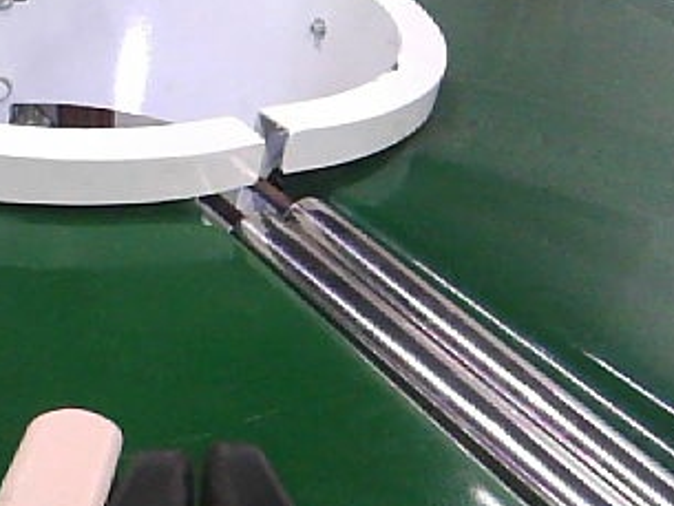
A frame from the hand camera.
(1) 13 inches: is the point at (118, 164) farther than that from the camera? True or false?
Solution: true
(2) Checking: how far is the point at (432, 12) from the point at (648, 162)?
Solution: 13.1 inches
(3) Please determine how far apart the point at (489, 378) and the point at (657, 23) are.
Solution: 30.3 inches
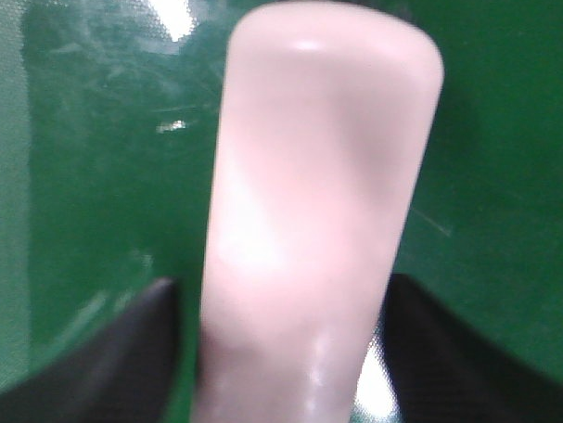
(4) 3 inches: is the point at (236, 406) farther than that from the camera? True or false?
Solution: true
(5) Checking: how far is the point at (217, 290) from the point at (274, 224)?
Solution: 0.9 inches
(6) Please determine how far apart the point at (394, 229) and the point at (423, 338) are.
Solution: 0.9 inches
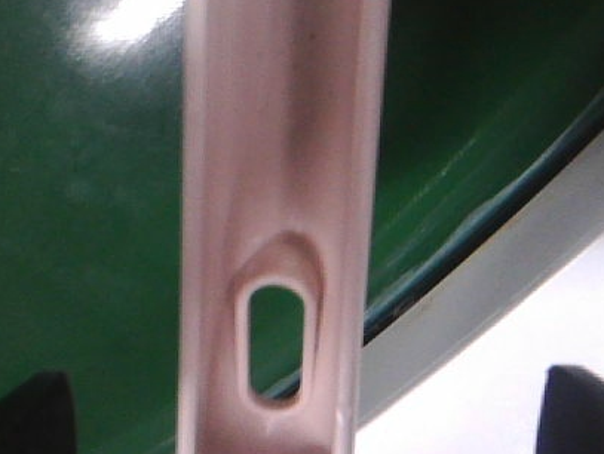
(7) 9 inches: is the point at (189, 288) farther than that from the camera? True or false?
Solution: false
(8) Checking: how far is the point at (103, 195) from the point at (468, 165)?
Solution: 4.1 inches
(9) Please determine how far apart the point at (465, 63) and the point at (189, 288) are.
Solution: 3.9 inches
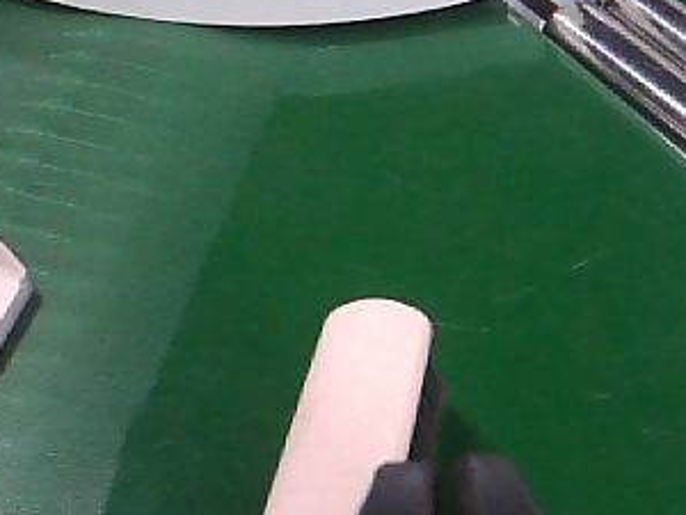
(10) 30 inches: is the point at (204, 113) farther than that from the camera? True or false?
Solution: false
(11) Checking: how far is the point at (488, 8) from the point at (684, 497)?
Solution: 12.3 inches
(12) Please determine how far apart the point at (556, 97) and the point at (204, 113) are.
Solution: 6.7 inches
